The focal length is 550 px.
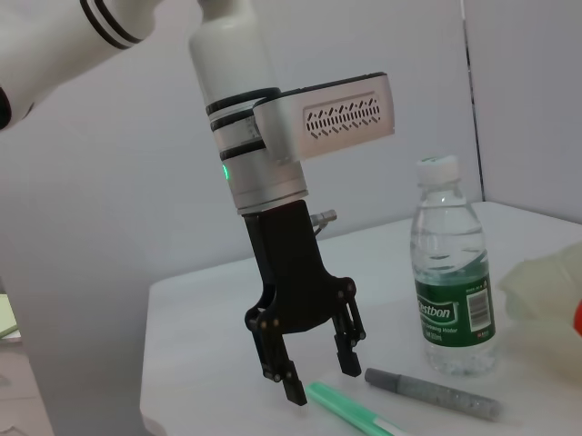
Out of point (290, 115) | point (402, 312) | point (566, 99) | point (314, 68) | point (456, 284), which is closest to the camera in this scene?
point (290, 115)

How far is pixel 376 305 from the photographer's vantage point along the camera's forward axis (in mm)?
626

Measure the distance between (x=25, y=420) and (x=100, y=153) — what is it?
1019 millimetres

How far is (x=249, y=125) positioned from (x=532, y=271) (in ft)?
1.01

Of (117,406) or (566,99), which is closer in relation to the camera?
(566,99)

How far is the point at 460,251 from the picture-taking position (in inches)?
17.14

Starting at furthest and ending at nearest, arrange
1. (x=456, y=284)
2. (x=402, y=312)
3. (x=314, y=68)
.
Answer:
(x=314, y=68), (x=402, y=312), (x=456, y=284)

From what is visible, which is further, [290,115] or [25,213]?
[25,213]

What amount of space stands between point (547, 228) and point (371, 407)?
47.7 cm

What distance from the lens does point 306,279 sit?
392mm

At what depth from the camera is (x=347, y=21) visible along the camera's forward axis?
888mm

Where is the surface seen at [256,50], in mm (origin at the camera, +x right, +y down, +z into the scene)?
(-28, -115, 378)

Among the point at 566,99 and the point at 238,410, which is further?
the point at 566,99

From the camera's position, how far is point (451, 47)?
93.1 cm

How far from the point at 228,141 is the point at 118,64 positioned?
527 mm

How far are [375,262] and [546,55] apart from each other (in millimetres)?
371

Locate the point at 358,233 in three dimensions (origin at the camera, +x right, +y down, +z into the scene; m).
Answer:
(0.104, 0.025, 0.926)

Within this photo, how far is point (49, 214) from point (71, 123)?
0.465 feet

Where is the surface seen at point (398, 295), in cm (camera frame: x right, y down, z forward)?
(11.8, 9.0, 64.2)

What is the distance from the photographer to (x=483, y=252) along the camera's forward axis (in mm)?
444

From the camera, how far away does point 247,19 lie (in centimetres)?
37.6

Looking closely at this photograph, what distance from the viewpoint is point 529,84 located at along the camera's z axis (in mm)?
814

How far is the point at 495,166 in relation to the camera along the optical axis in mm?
947
